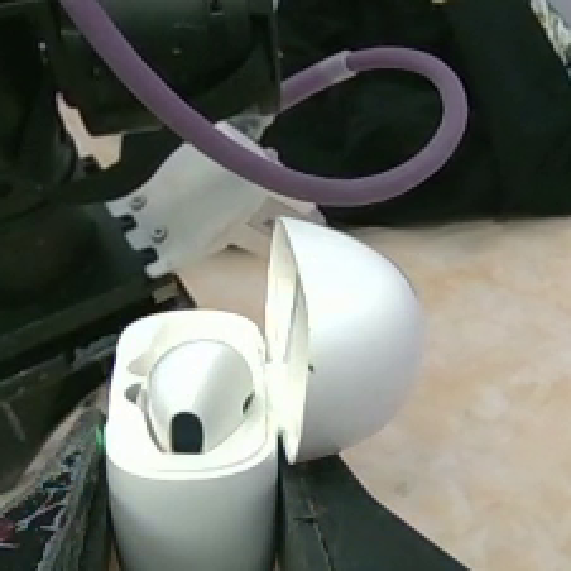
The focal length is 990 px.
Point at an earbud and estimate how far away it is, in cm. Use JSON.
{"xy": [200, 382], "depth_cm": 11.7}
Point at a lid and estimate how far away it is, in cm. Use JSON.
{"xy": [342, 306], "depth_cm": 11.4}
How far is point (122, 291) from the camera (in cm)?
33.8
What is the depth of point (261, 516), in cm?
11.5
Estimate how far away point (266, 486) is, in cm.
11.4
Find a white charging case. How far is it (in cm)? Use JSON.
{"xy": [334, 357], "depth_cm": 11.1}
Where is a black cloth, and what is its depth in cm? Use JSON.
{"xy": [549, 147], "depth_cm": 60.0}
